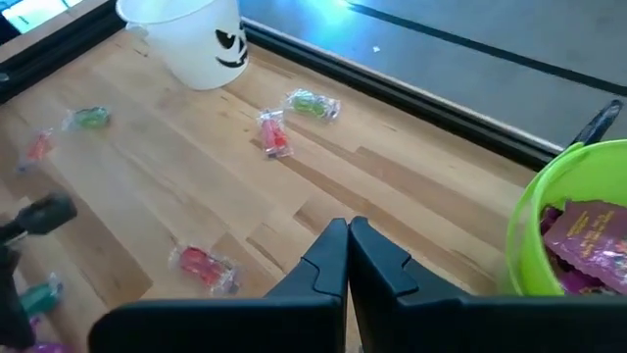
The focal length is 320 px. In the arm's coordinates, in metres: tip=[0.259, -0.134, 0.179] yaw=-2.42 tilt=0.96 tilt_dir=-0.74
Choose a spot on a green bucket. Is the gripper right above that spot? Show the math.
Green bucket: at (549, 211)
Where the gripper would land: (366, 324)
Error right in the picture ≈ 0.139 m
Error up in the picture ≈ 0.063 m
Picture right, in the arm's axes = (cos(yaw), sin(yaw)) = (cos(-2.42), sin(-2.42)) = (-0.751, -0.661)
Picture up, in the arm's axes = (-sin(yaw), cos(yaw)) = (0.661, -0.751)
Move = error right × picture right + error up × picture up = 0.139 × (-0.751, -0.661) + 0.063 × (0.661, -0.751) = (-0.063, -0.139) m
Goal = tip + move = (0.259, -0.134) + (-0.063, -0.139) = (0.196, -0.273) m
Distance to move = √((-0.063)² + (-0.139)²) = 0.153 m
Lined up (within 0.02 m)? 0.153 ≥ 0.02, so no
